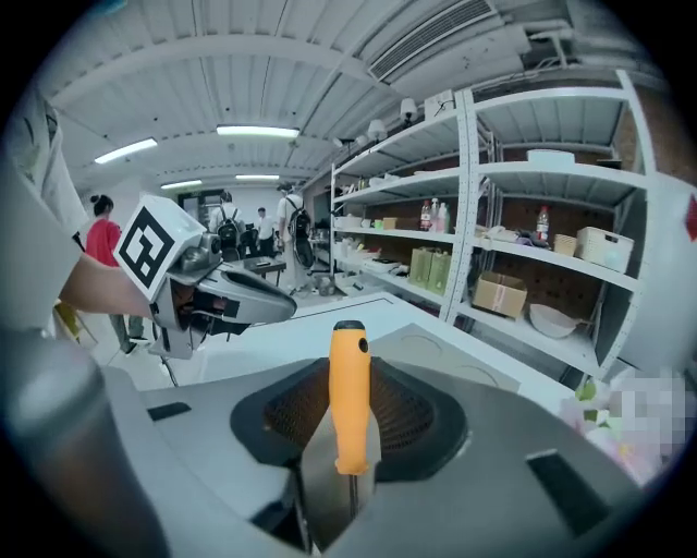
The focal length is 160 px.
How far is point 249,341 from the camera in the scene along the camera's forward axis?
0.339 metres

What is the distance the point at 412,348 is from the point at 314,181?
214.14 inches

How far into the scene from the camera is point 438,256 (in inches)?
41.37

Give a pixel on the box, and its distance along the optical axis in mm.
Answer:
(437, 350), 261 mm

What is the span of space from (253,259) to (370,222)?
4.841 ft

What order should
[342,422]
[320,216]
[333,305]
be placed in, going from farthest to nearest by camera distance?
[320,216] → [333,305] → [342,422]

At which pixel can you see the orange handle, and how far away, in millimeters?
[349,397], 91 millimeters

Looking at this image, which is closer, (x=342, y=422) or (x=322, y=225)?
(x=342, y=422)

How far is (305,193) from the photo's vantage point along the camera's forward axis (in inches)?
217.92

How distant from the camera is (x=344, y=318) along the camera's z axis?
46.1 centimetres

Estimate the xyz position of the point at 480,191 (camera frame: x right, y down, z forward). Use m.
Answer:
(0.812, -0.547, 0.793)

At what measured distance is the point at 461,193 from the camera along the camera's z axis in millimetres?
806

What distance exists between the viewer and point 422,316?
0.472 meters

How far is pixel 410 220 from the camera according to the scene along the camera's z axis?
1.281m

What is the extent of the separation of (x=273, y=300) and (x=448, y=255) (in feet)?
3.719

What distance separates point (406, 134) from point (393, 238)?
1293 mm

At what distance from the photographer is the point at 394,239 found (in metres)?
2.149

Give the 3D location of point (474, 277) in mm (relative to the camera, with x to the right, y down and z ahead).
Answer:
(1011, -15, 1157)

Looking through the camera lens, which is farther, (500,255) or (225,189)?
(225,189)
